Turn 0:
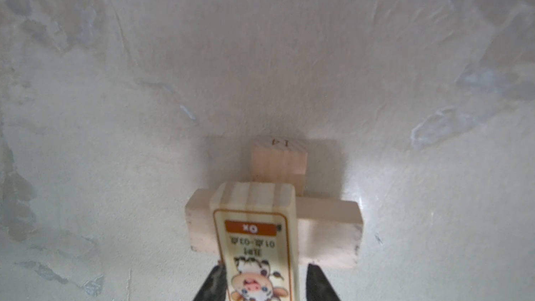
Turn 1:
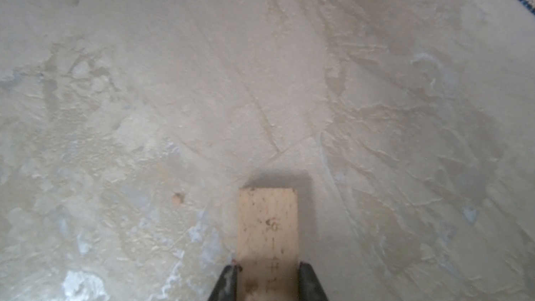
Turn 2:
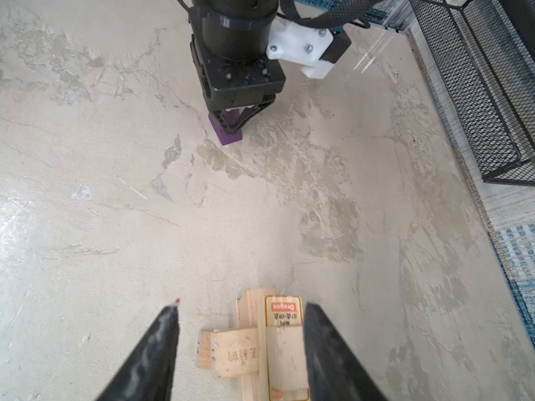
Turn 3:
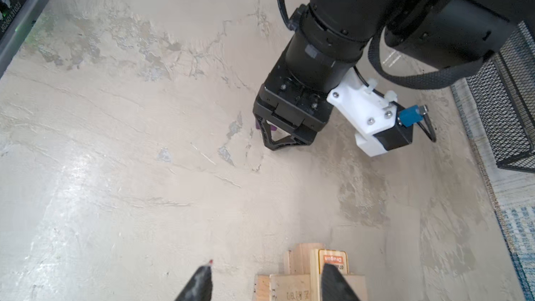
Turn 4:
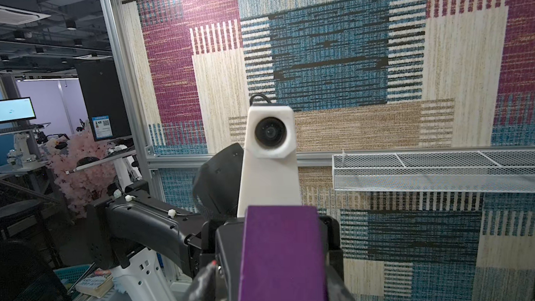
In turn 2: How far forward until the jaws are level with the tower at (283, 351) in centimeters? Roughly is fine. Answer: The gripper's remaining advance to be level with the tower at (283, 351) is 5 cm.
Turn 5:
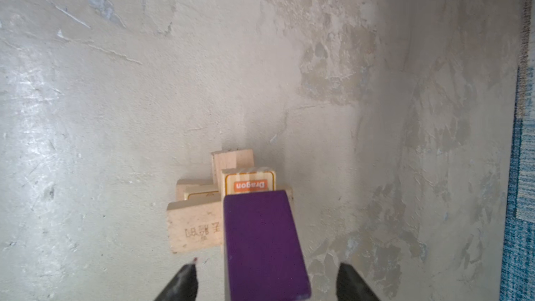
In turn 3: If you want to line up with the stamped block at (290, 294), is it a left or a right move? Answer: The stamped block at (290, 294) is positioned to the gripper's right.
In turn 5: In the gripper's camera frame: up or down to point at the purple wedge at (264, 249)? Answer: In the wrist camera frame, the gripper points at the purple wedge at (264, 249) by going up.
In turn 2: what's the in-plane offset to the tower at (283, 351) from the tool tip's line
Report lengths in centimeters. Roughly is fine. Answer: The end effector points straight at the tower at (283, 351) after shifting 3 cm right and 9 cm down.
